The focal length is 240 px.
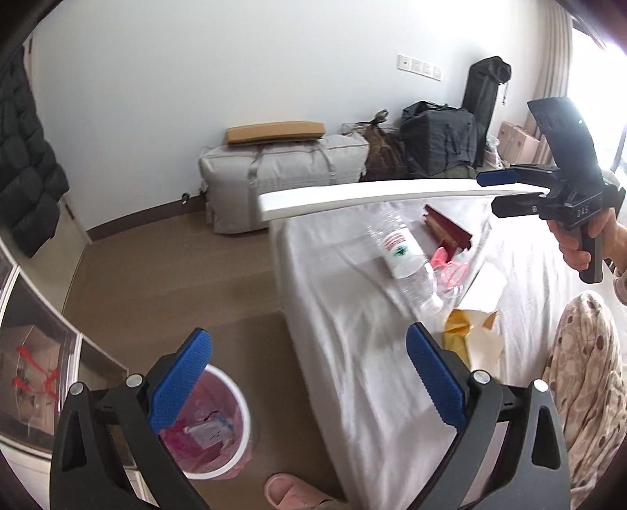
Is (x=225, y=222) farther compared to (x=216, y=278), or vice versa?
(x=225, y=222)

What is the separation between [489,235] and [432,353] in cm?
58.8

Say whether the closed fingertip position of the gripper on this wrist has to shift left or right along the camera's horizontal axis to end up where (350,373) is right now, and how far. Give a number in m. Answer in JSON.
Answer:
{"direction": "right", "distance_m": 0.054}

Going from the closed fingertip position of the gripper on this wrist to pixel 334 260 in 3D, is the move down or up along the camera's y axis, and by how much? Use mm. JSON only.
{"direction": "up", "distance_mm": 38}

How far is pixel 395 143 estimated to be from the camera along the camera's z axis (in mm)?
1122

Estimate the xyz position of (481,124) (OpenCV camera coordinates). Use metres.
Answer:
(1.158, -0.927, 1.109)

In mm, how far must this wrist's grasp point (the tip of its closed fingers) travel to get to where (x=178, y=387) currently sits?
77

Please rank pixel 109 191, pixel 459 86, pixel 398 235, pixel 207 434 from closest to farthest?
pixel 398 235 → pixel 207 434 → pixel 109 191 → pixel 459 86

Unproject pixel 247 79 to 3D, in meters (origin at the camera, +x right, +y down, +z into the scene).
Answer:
(-0.277, -0.813, 0.815)

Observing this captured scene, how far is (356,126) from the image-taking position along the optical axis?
1.078m

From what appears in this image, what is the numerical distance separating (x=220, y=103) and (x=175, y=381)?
1154 millimetres

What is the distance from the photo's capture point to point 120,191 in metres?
0.955

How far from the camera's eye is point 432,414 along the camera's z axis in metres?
0.245

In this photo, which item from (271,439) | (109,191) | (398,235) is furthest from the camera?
(109,191)

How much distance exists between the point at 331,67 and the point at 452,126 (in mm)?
700

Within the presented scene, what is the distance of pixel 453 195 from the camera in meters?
0.588

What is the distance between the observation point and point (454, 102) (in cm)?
109.4

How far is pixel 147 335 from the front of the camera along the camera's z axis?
740 millimetres

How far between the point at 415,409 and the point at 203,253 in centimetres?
102.0

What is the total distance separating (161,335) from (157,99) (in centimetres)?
100.9

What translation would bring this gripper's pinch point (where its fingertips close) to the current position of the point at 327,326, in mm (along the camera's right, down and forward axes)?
(25, 57, 206)

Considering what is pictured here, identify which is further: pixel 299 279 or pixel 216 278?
pixel 216 278

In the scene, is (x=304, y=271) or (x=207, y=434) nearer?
(x=304, y=271)

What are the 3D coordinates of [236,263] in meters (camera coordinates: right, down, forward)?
(-0.314, 0.003, 0.994)

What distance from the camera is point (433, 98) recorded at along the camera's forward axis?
1.058 m

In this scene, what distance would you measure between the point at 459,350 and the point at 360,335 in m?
0.154

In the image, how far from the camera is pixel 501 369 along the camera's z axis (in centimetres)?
27.4
